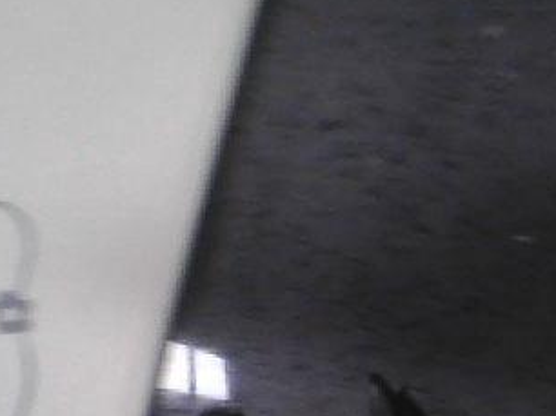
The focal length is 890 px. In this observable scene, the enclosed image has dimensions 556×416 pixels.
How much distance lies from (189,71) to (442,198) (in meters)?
0.073

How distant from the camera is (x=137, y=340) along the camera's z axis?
230mm

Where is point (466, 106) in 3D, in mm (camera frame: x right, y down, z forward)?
(49, -26, 231)

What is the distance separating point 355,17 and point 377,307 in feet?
0.247

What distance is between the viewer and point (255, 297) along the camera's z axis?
0.232 metres

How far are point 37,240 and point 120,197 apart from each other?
2.4 cm

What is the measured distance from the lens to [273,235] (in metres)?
0.232

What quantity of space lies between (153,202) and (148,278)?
20mm

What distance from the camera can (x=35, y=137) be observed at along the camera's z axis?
0.752 ft

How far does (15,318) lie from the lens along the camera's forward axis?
0.757ft

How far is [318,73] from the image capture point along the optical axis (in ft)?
0.757

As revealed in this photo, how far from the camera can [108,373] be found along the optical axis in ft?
0.757

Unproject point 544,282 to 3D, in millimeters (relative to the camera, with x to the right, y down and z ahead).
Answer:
(70, 20, 233)

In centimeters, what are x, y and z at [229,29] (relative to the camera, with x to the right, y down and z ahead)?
(-1.2, -4.5, 22.7)

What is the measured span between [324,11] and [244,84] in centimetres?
2.8

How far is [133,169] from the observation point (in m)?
0.229

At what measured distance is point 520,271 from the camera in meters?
0.233

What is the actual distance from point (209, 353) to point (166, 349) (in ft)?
0.037
